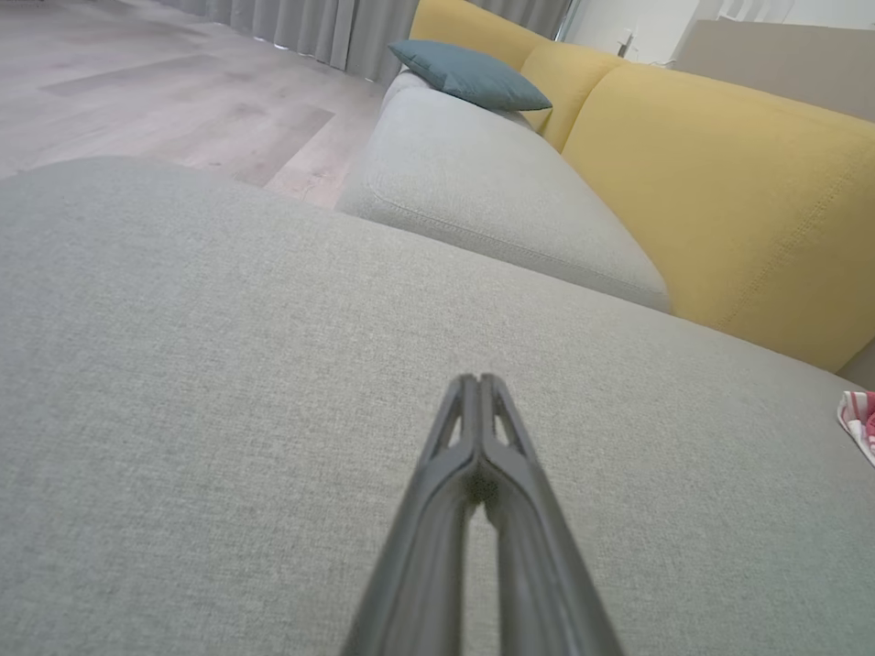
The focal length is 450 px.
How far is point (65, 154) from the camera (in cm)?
101.1
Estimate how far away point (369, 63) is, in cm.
321.9
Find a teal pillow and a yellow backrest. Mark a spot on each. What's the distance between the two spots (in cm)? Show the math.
Teal pillow: at (458, 70), depth ≈ 151.8 cm
Yellow backrest: at (788, 209), depth ≈ 64.0 cm
Offset in the image plane ≈ 91.5 cm
Depth offset = 151.8 - 64.0 = 87.8 cm
Straight-line distance = √(offset in the image plane² + depth offset²) = √(91.5² + 87.8²) = 126.8 cm
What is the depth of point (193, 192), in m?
0.371
